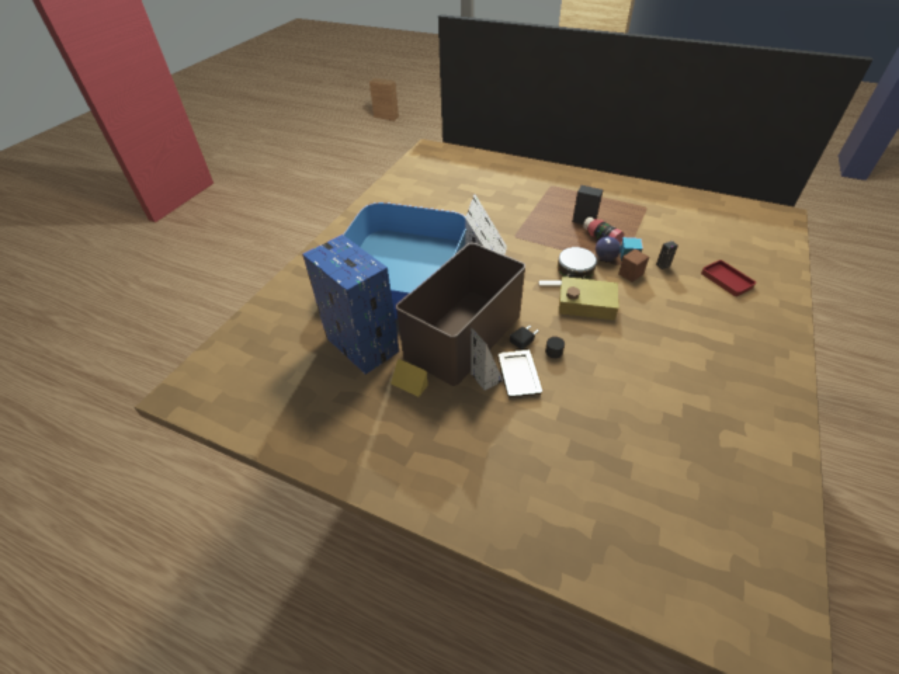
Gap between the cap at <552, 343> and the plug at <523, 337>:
0.028 m
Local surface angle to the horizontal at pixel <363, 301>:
90 degrees
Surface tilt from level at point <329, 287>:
89 degrees
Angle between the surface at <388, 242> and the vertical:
90 degrees
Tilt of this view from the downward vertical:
44 degrees
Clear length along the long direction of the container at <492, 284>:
0.235 m
